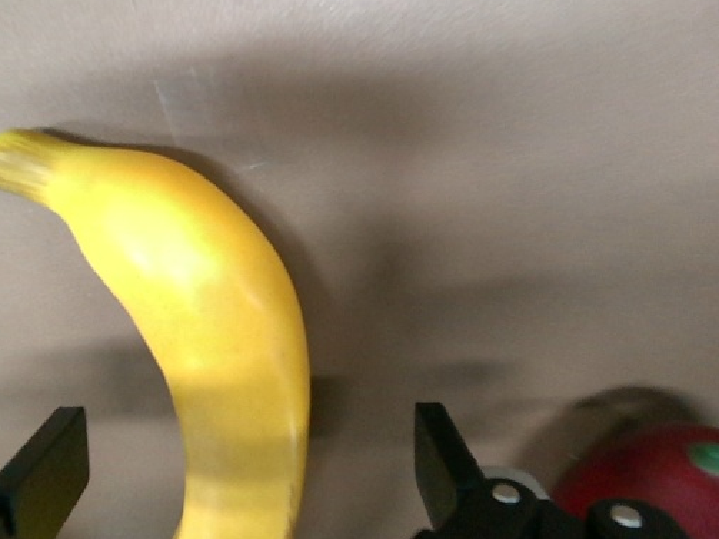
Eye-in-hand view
fingertip distance (the fruit at (x=679, y=466)) = 110 millimeters
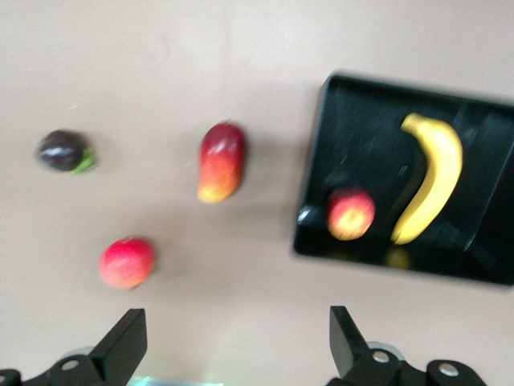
fingertip distance (the banana) = 387 millimeters
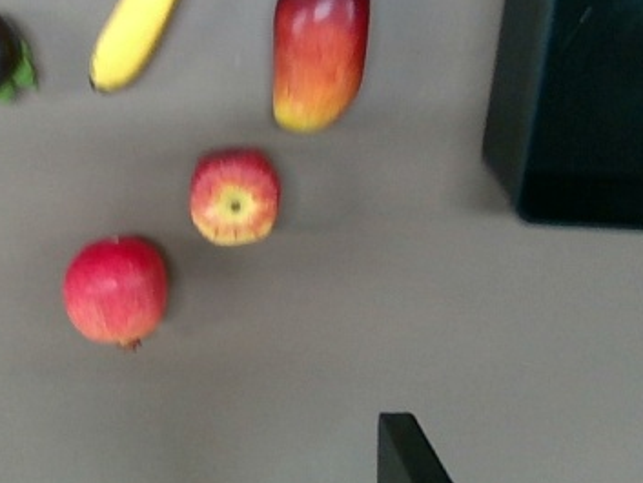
fingertip distance (the fruit at (x=325, y=2)) = 335 millimeters
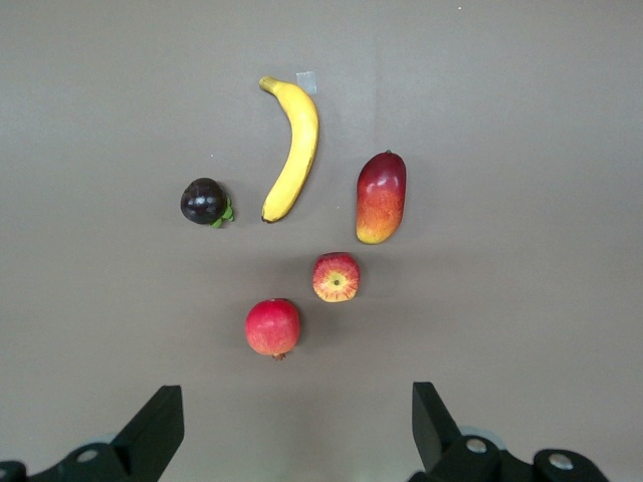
fingertip distance (the banana) = 409 millimeters
